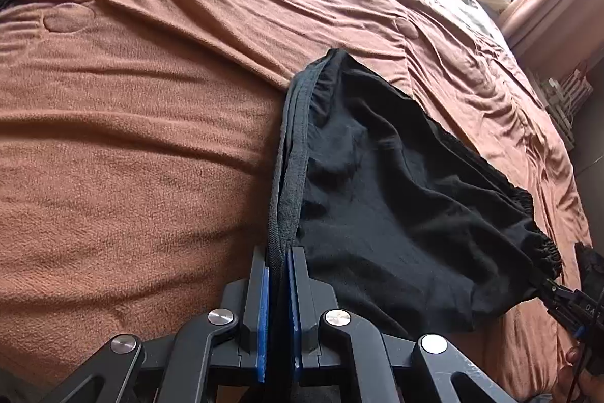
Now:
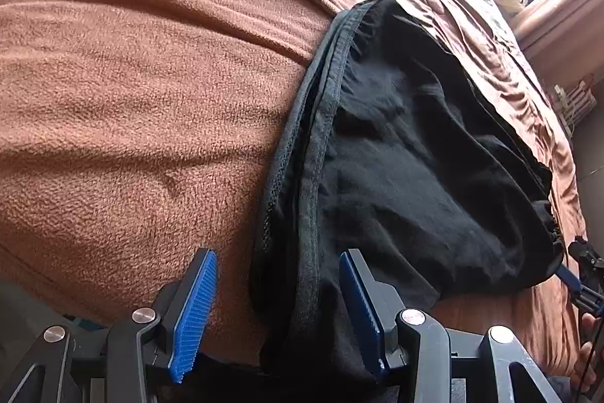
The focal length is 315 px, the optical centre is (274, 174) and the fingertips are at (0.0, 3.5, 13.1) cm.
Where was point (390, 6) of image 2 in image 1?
[343, 60]
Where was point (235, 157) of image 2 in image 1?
[170, 286]
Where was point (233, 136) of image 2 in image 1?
[166, 268]
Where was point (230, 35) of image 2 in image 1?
[165, 153]
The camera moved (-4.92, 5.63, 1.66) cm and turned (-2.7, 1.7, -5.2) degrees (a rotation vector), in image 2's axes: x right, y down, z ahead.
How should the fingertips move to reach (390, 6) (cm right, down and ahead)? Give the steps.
Same point in image 1: (343, 60)
Lens distortion: too large to triangulate
Estimated depth ~ 25.5 cm
Right of the camera ~ 11.1 cm
Down from the camera ~ -16.1 cm
From the fingertips = (right, down, depth) - fingertips = (11.1, -16.1, 25.5) - (0.0, 3.5, 13.1) = (11.1, -19.6, 12.4) cm
Between the fingers? no
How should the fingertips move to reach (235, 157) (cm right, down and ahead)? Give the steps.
Same point in image 1: (170, 286)
Lens distortion: too large to triangulate
Estimated depth ~ 14.4 cm
Right of the camera = (x - centre x) * depth / focal length = (235 - 274) * 14.4 / 315 = -1.8 cm
Down from the camera = (y - centre y) * depth / focal length = (157 - 174) * 14.4 / 315 = -0.8 cm
From the fingertips = (right, down, depth) - fingertips = (-1.8, -0.8, 14.4) - (0.0, 3.5, 13.1) = (-1.8, -4.3, 1.3) cm
Between the fingers? no
